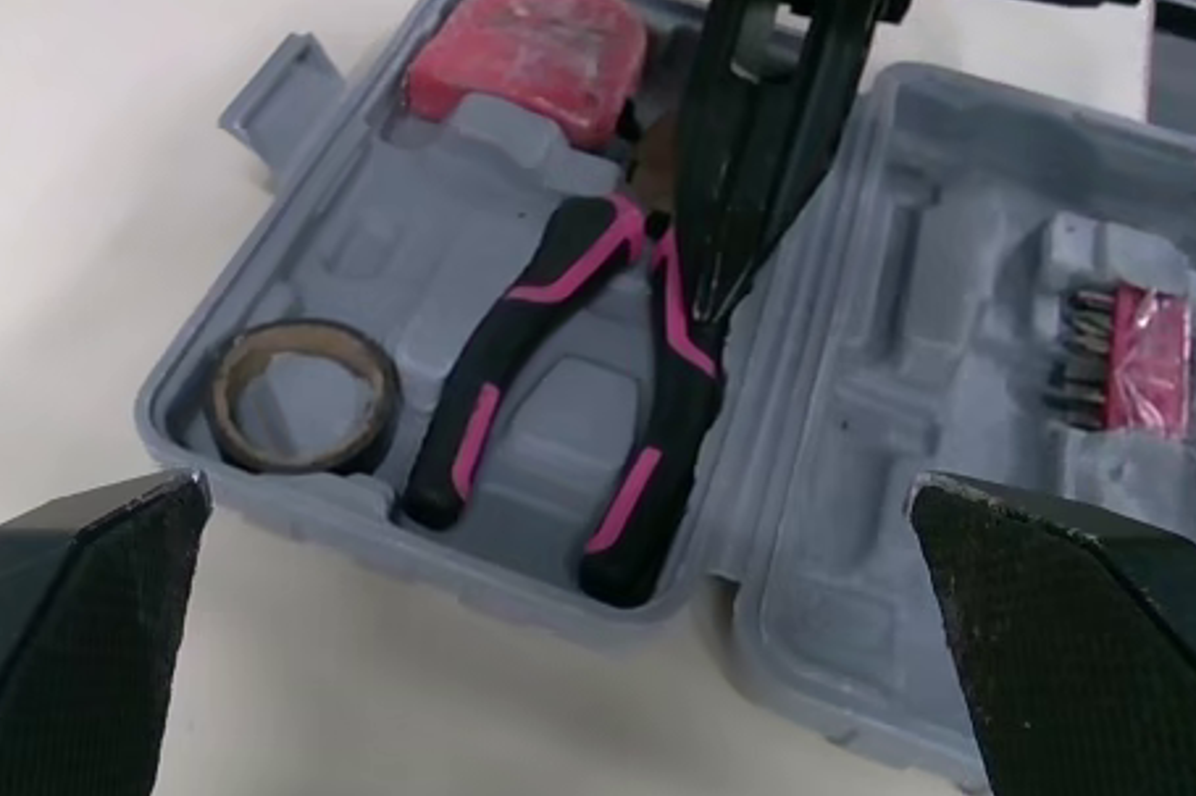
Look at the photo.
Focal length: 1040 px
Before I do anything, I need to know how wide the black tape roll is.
Around 4.2 cm across.
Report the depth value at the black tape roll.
The black tape roll sits about 23.4 cm away.
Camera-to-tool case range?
Its depth is about 24.3 cm.
